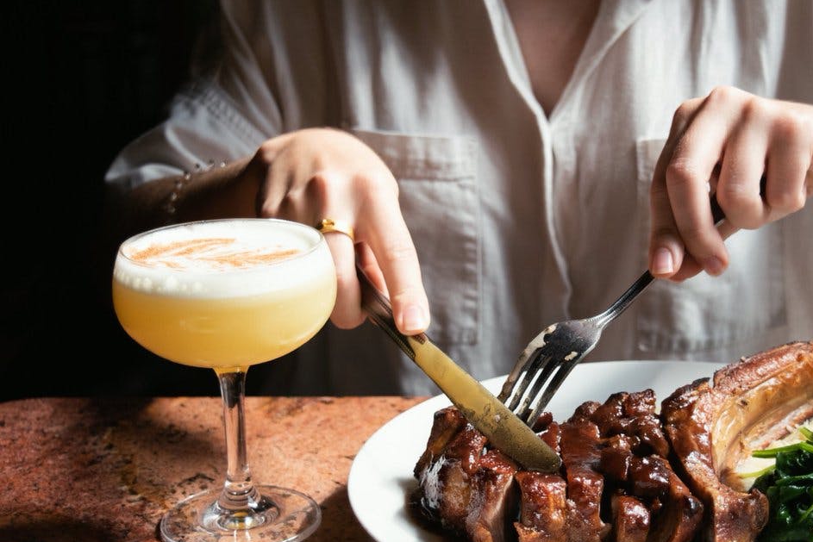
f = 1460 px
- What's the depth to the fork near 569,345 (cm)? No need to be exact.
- around 67 centimetres
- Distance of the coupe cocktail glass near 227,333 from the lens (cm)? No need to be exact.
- around 61 centimetres
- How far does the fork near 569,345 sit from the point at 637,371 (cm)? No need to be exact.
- around 10 centimetres
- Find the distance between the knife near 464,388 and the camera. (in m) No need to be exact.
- around 0.62 metres
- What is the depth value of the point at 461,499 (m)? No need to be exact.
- around 0.59 metres
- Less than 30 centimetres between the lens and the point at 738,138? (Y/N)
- N
